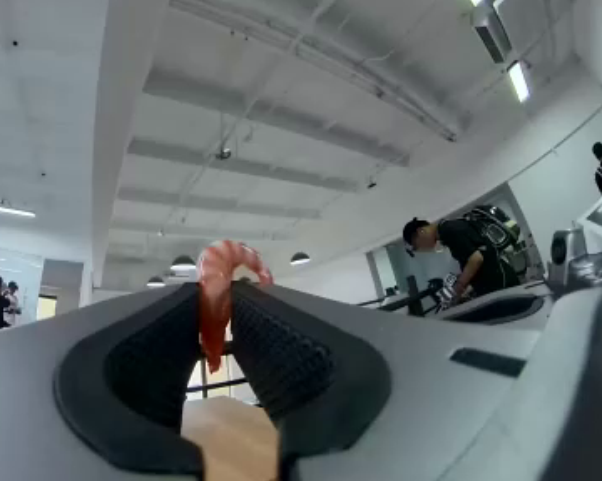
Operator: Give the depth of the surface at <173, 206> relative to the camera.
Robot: The depth is 17.1 ft.
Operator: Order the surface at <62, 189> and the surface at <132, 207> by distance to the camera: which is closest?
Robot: The surface at <62, 189>, by the look of it.
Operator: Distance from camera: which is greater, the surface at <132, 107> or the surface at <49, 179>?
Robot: The surface at <49, 179> is farther.
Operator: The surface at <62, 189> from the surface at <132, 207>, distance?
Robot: I'd say 5.5 ft.
